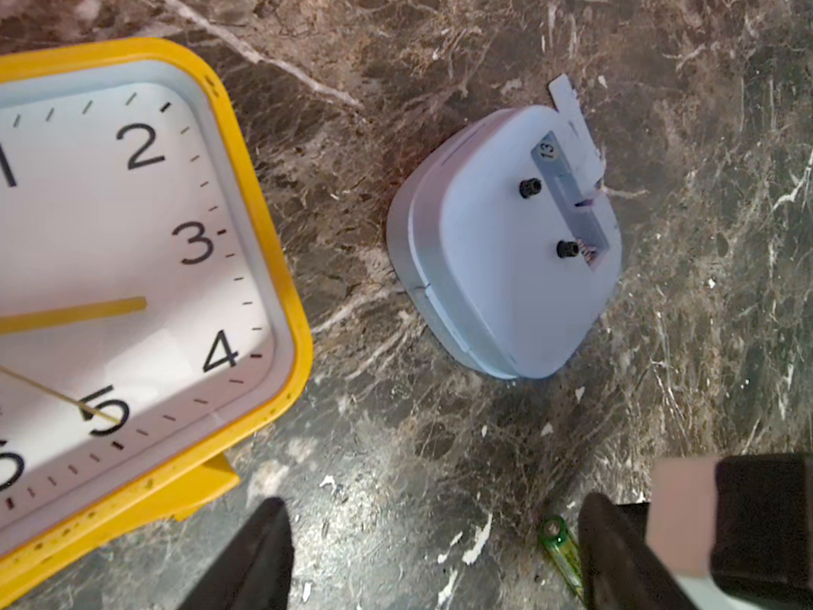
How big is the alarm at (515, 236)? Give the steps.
Real span ≈ 9.5 cm
Edges: (458, 132), (577, 349)
Span in the image = √((577 − 458)² + (349 − 132)²) = 247 px
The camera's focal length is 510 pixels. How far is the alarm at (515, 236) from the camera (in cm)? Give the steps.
Distance = focal length × real span ÷ span in the image = 510 × 9.5 ÷ 247 = 19.6 cm
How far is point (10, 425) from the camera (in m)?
0.116
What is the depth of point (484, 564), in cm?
22.5
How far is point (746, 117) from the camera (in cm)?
40.0
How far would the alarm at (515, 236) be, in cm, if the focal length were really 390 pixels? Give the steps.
Distance = focal length × real span ÷ span in the image = 390 × 9.5 ÷ 247 = 15.0 cm
